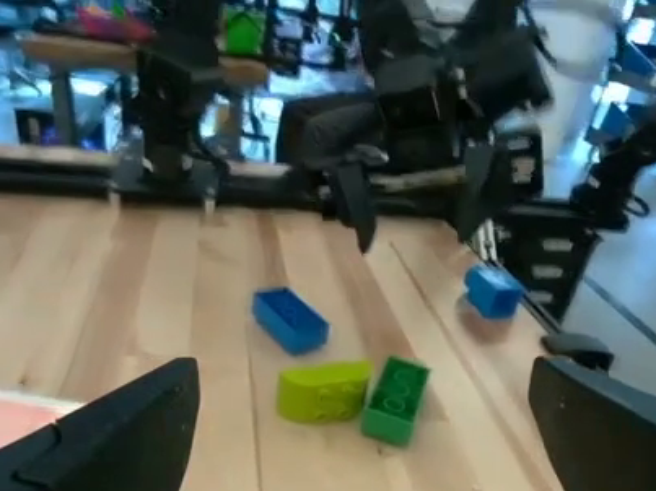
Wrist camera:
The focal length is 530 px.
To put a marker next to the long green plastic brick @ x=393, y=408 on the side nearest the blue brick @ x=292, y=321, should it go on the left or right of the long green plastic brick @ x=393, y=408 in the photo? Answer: left
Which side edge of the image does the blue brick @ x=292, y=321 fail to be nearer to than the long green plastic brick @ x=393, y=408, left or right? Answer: right
